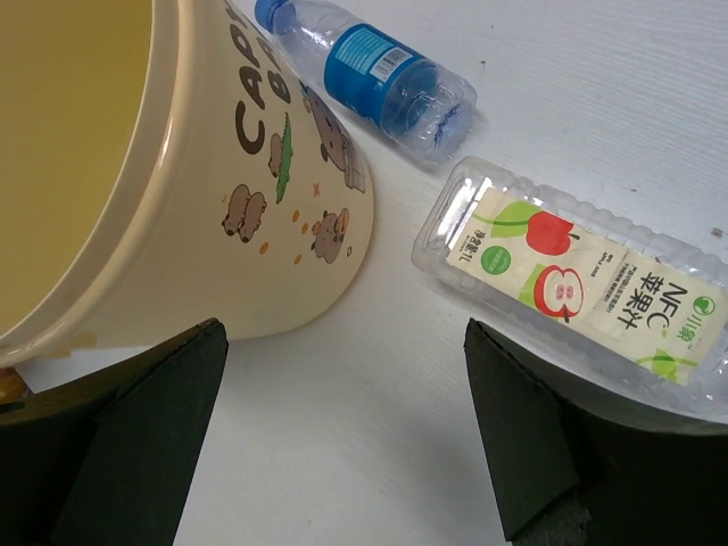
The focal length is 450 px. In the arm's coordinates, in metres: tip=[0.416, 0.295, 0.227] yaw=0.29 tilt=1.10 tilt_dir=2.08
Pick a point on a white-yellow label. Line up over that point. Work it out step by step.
White-yellow label: pixel (661, 317)
Spot straight below the gripper: (462, 346)
Offset right in the image ≈ 0.115 m
Offset up in the image ≈ 0.012 m
Image right, in the arm's axes = (cos(yaw), sin(yaw)) = (cos(0.29), sin(0.29)) = (0.958, 0.286)
Image up, in the arm's axes = (-sin(yaw), cos(yaw)) = (-0.286, 0.958)
Move = offset right × image right + offset up × image up = 0.115 × (0.958, 0.286) + 0.012 × (-0.286, 0.958) = (0.107, 0.044) m
Target = tip + move = (0.416, 0.295) + (0.107, 0.044) = (0.523, 0.339) m
Distance to move = √(0.107² + 0.044²) = 0.116 m
Lined up already (within 0.02 m)? 0.116 ≥ 0.02, so no
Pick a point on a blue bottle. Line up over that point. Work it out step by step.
Blue bottle: pixel (378, 76)
Spot straight below the gripper: (462, 346)
Offset right in the image ≈ -0.041 m
Offset up in the image ≈ 0.191 m
Image right, in the arm's axes = (cos(yaw), sin(yaw)) = (cos(0.29), sin(0.29)) = (0.958, 0.286)
Image up, in the arm's axes = (-sin(yaw), cos(yaw)) = (-0.286, 0.958)
Move = offset right × image right + offset up × image up = -0.041 × (0.958, 0.286) + 0.191 × (-0.286, 0.958) = (-0.094, 0.171) m
Target = tip + move = (0.416, 0.295) + (-0.094, 0.171) = (0.322, 0.466) m
Distance to move = √((-0.094)² + 0.171²) = 0.195 m
Lined up already (within 0.02 m)? 0.195 ≥ 0.02, so no
